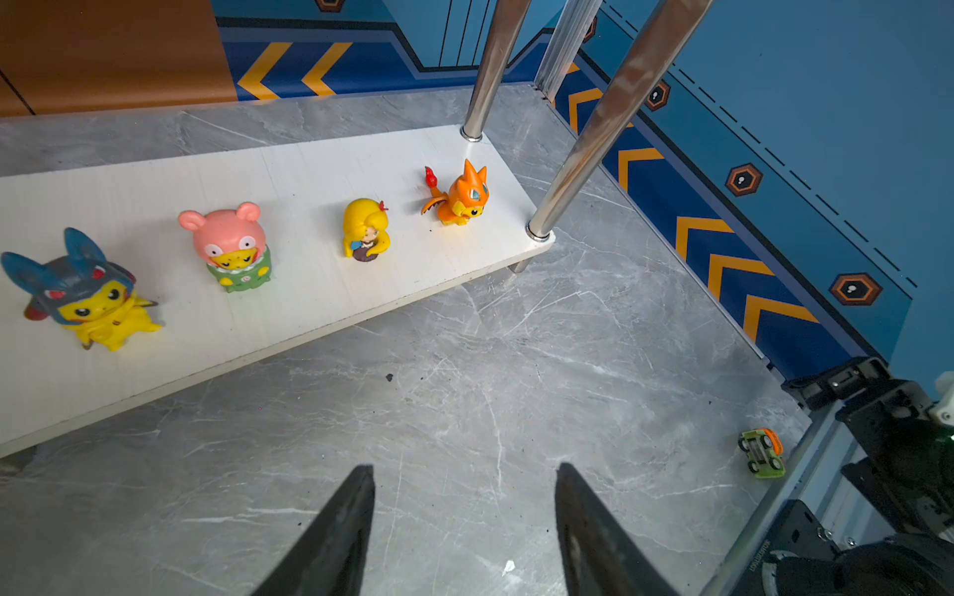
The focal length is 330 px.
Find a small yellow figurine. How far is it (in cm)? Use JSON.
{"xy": [365, 230], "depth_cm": 27.0}
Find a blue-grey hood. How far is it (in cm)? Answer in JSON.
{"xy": [82, 294], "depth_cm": 18.7}
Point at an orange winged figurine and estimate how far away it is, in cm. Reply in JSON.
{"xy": [460, 194], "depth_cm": 31.1}
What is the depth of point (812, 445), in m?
0.443
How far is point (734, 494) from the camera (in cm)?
37.6
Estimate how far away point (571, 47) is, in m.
0.667
